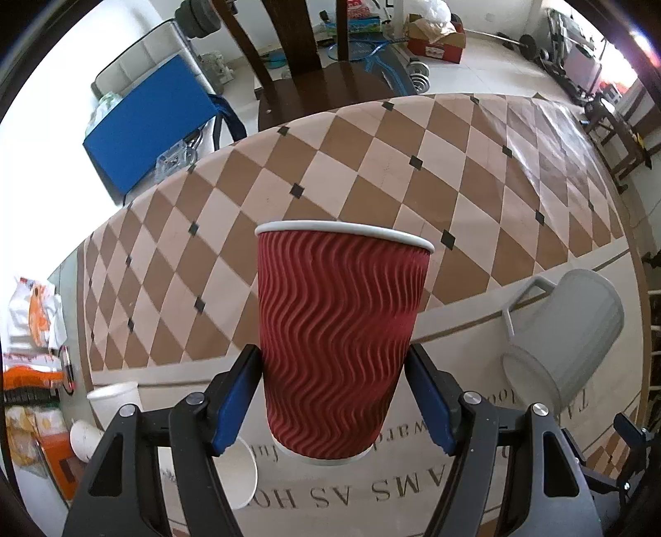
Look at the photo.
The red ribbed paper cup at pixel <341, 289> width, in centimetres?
approx. 5.9cm
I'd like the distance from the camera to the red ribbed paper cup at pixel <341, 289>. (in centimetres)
approx. 8.1cm
